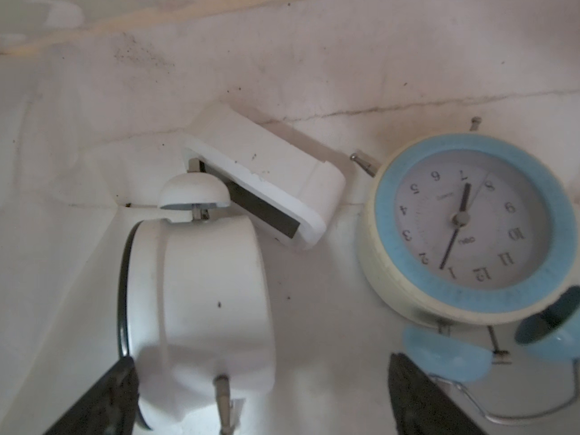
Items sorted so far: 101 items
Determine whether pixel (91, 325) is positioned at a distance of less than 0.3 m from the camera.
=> yes
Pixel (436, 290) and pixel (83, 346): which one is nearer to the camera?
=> Pixel (436, 290) is nearer the lens.
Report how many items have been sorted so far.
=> So far, 101 items have been sorted.
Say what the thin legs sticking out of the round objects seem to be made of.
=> They seem to be made of metal.
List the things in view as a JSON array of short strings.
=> ["blue and white alarm clock", "white twin-bell style alarm clock lying on its side", "white rectangular object with a dark panel", "dark gripper fingers", "whitish creased surface"]
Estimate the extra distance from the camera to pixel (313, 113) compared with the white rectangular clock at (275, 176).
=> That's about 0.036 m.
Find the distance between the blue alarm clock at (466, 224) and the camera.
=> About 0.139 m.
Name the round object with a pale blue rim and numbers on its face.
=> An alarm clock
